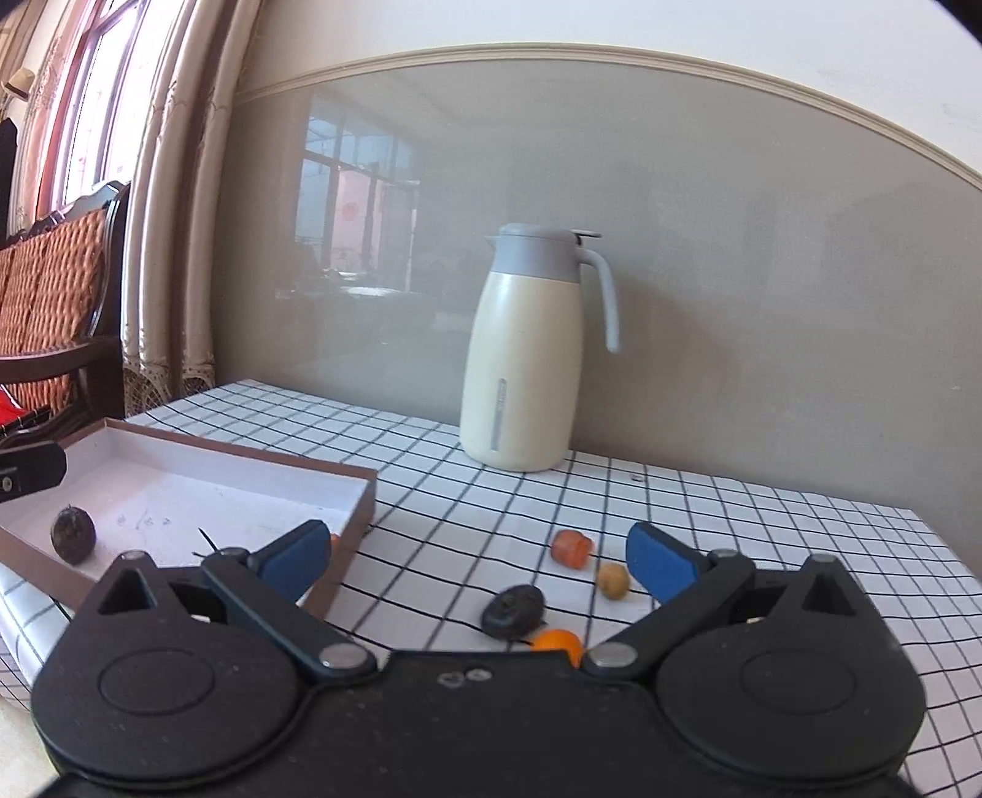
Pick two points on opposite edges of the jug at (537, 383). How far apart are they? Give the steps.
Real span: about 26.9 cm
Edge pixels: (523, 470), (563, 229)
Apparent span = sqrt((563 - 523)^2 + (470 - 229)^2) = 244 px
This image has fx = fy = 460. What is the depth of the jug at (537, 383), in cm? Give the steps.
Distance = focal length * real span / apparent span = 460 * 26.9 / 244 = 50.7 cm
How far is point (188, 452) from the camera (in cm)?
38.4
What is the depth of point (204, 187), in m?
0.615
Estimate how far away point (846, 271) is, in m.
0.449
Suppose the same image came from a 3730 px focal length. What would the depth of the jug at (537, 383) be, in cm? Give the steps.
Distance = focal length * real span / apparent span = 3730 * 26.9 / 244 = 411.2 cm
